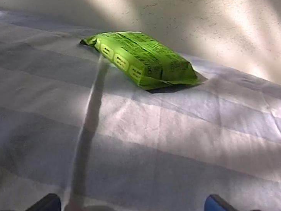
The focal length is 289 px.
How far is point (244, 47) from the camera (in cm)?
41.0
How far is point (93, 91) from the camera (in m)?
0.274
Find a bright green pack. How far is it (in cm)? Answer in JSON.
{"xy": [140, 62], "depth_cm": 29.3}
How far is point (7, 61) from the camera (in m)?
0.286
